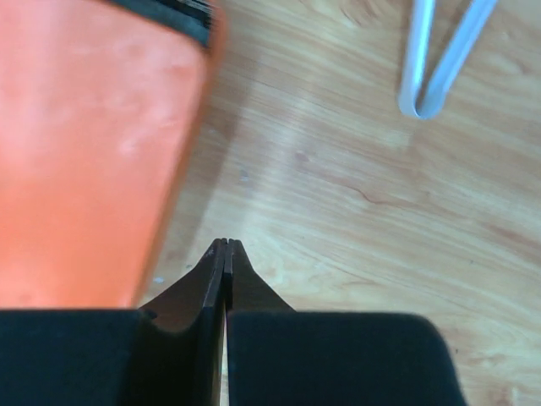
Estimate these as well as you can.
Looking at this photo, is point (516, 342) or point (520, 81) farther from where the picture was taken?
Point (516, 342) sits farther back.

Estimate the distance between the camera and point (390, 176).
Roughly 266 millimeters.

What's the range from the camera to point (499, 211)?
Approximately 282 millimeters.

